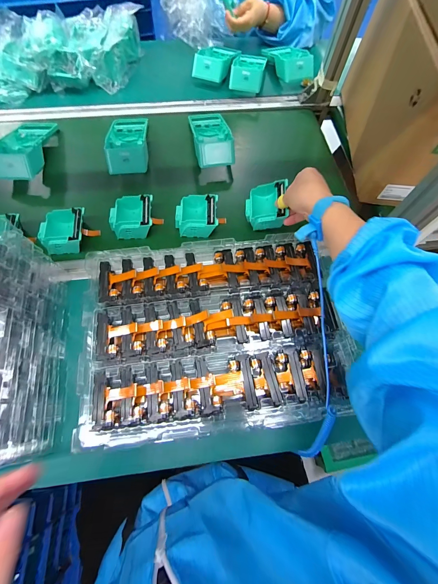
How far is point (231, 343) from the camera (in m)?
0.358
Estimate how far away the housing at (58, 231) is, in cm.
48.2
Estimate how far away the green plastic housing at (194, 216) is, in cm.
50.4
